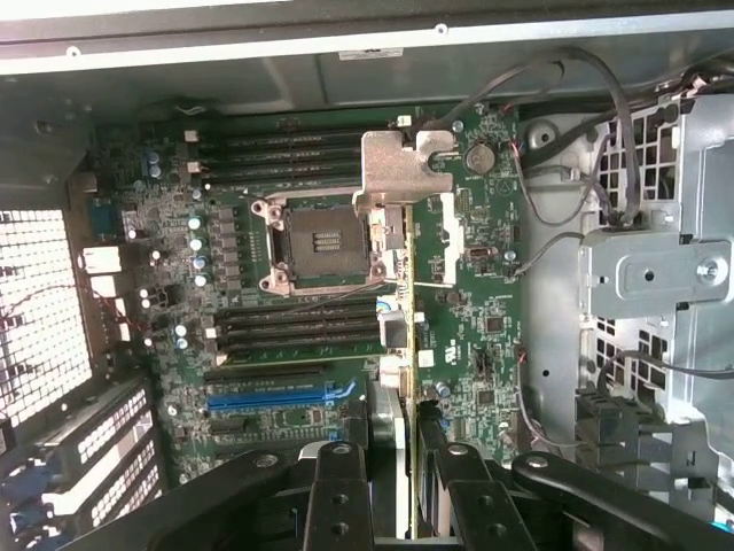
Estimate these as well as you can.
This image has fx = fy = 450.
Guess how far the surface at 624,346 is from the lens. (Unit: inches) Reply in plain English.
It's roughly 12.6 inches from the lens.
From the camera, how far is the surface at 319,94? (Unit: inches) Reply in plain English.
That's 11.0 inches.
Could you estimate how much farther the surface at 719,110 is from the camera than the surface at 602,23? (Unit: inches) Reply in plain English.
3.2 inches.
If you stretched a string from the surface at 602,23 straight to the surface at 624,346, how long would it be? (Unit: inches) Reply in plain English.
Around 9.0 inches.
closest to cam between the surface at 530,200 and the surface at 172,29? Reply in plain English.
Should be the surface at 172,29.
